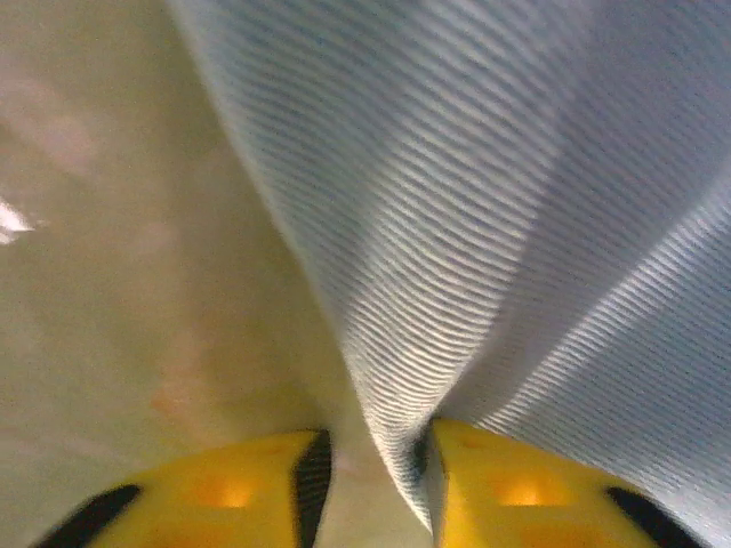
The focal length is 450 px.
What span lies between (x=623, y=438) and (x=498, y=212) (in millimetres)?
71

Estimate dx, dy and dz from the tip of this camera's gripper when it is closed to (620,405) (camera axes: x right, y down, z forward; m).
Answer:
(0.057, 0.000, 0.006)

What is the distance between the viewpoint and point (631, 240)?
0.079m

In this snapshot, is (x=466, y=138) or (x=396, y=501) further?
(x=396, y=501)

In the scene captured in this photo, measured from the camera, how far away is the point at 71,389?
0.216 feet

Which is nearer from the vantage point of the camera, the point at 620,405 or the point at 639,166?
the point at 639,166

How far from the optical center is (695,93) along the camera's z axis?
6.8 centimetres

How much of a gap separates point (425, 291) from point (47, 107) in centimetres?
5.6

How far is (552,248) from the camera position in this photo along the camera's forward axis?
75 mm

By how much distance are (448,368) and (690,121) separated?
2.19 inches

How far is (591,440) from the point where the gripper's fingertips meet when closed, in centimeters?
5.2

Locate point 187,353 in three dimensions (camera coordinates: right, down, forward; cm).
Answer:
(-2.8, 1.2, 6.9)

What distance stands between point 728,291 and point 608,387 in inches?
1.20

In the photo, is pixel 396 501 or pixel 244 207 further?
pixel 396 501

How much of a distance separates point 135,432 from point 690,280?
10.5cm

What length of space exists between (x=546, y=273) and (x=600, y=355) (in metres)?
0.031

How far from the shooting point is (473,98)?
62 mm

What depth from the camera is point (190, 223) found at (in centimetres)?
6.2

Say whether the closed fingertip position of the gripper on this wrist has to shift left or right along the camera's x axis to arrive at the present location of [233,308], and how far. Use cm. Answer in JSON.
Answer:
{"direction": "left", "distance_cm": 2.1}

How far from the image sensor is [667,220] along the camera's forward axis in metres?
0.079

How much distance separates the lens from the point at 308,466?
0.079 meters

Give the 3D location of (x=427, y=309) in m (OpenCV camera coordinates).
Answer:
(0.010, 0.006, 0.075)

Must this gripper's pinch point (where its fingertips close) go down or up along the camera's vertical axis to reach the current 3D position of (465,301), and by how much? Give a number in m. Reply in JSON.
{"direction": "up", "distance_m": 0.025}

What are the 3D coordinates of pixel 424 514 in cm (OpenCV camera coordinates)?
(1.3, 5.2, 9.5)

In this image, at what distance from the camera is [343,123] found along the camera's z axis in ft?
0.199
